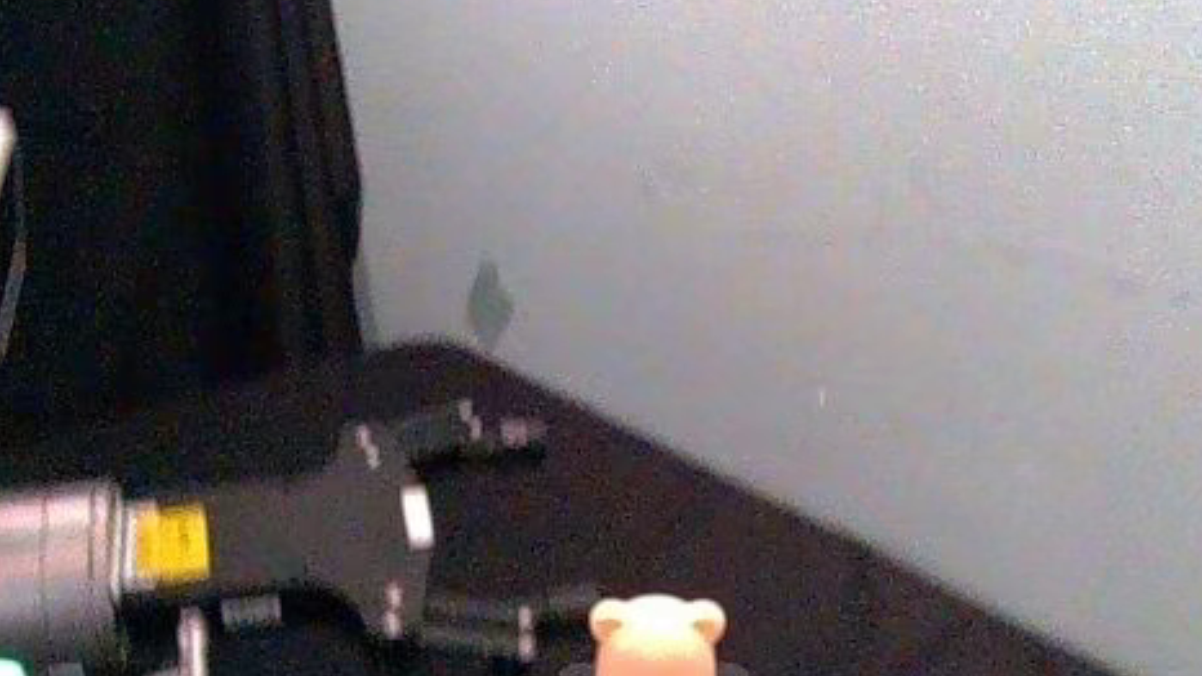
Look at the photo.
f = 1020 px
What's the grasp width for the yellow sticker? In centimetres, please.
Best guess: 2.1 centimeters.
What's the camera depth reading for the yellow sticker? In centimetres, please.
It's about 32.0 centimeters away.
